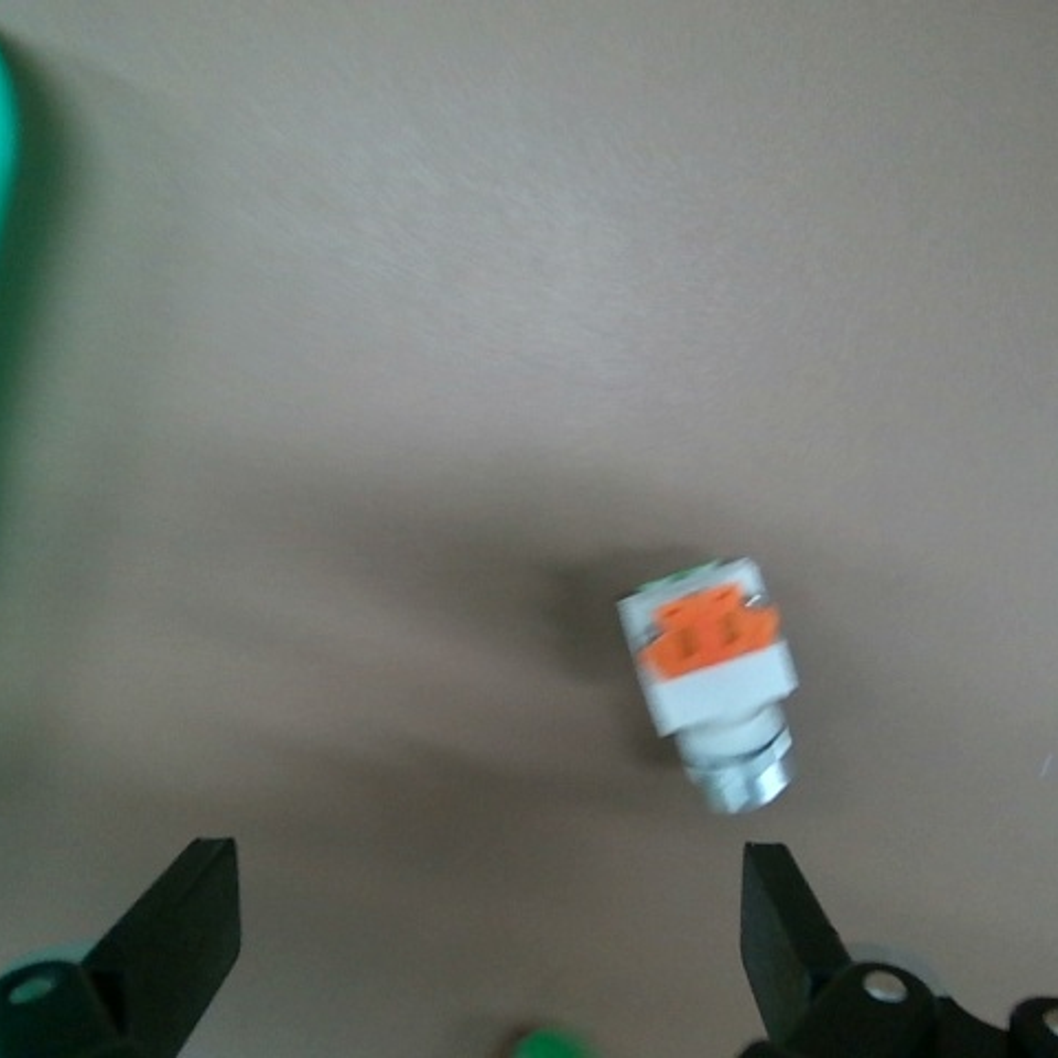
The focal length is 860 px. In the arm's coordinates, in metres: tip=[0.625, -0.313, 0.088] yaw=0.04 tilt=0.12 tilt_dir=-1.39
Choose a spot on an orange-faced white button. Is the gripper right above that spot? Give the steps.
Orange-faced white button: pixel (717, 673)
Going straight down, the gripper lands at: (507, 676)
Offset right in the image ≈ 0.058 m
Offset up in the image ≈ 0.009 m
Image right, in the arm's axes = (cos(yaw), sin(yaw)) = (cos(0.04), sin(0.04)) = (0.999, 0.040)
Image up, in the arm's axes = (-sin(yaw), cos(yaw)) = (-0.040, 0.999)
Move = offset right * image right + offset up * image up = 0.058 * (0.999, 0.040) + 0.009 * (-0.040, 0.999) = (0.058, 0.011) m
Target = tip + move = (0.625, -0.313) + (0.058, 0.011) = (0.683, -0.302) m
Length of the move = sqrt(0.058^2 + 0.011^2) = 0.059 m
Lined up (within 0.02 m)? 0.059 >= 0.02, so no
